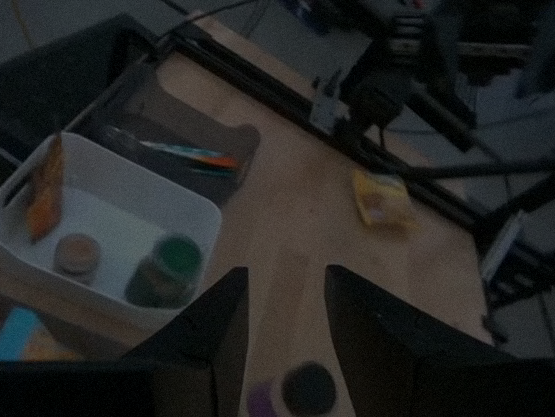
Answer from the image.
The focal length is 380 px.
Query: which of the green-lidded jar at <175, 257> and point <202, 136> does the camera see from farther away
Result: Point <202, 136>
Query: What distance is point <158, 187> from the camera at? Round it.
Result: 40 cm
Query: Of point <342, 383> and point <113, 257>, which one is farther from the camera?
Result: Point <342, 383>
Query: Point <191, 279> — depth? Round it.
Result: 32 cm
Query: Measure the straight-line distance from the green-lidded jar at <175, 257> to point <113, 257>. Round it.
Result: 12 cm
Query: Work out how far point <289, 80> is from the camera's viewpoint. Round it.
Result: 80 cm
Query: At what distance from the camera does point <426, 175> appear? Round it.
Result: 76 cm
